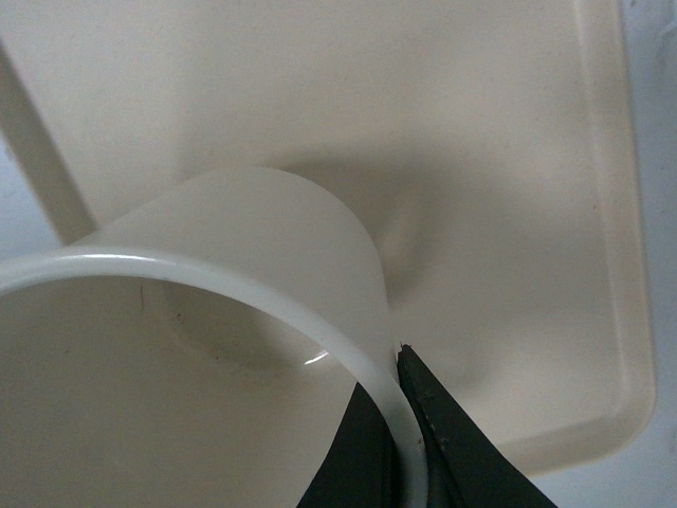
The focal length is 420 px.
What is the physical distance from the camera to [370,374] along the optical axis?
6.8 cm

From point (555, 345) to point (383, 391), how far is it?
0.487 ft

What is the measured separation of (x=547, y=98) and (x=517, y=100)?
1.1 cm

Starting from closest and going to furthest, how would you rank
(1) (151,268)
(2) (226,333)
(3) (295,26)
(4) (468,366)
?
(1) (151,268)
(3) (295,26)
(2) (226,333)
(4) (468,366)

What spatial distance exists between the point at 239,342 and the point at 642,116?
179 mm

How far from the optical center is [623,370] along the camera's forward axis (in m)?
0.190

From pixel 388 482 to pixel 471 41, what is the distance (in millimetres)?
145

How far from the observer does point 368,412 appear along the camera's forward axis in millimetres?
73

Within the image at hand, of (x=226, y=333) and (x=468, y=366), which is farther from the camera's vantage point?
(x=468, y=366)

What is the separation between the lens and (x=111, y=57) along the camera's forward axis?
0.145 metres

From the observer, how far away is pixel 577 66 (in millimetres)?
151

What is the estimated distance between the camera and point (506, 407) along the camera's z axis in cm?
19.7

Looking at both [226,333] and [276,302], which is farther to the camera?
[226,333]

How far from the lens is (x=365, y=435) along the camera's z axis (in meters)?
0.068

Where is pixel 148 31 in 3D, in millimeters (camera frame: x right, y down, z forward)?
(-65, -78, 143)

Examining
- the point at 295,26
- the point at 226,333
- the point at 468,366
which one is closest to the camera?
the point at 295,26

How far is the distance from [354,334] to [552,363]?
0.513 ft

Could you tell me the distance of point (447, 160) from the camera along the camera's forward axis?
0.161 meters

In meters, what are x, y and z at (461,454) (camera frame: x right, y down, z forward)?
(0.019, 0.030, 0.065)

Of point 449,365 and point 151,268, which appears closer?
point 151,268

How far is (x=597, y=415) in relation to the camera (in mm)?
198

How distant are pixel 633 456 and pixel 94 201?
0.274 metres

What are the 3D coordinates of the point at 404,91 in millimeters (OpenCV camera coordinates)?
(24, -61, 152)
